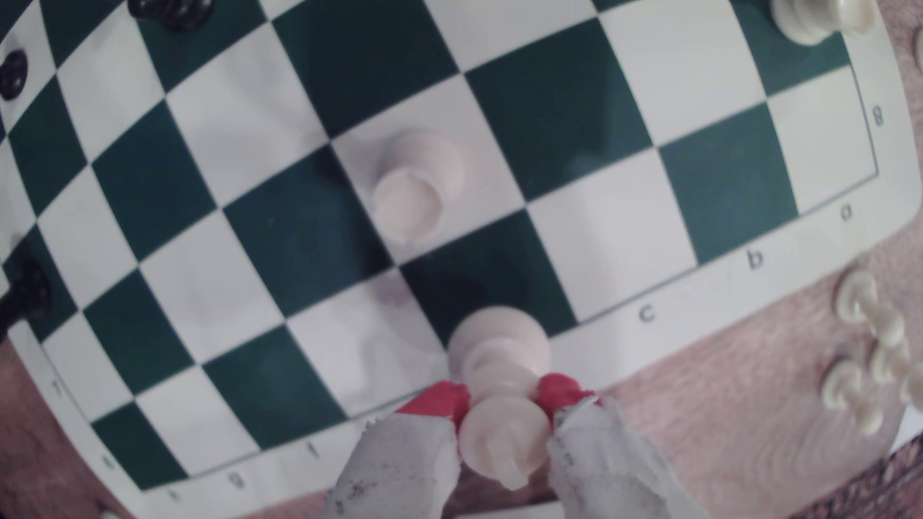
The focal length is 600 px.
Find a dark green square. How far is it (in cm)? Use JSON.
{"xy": [480, 294], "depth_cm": 15.4}
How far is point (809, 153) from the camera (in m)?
0.141
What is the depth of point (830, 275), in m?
0.156
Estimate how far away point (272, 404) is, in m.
0.165
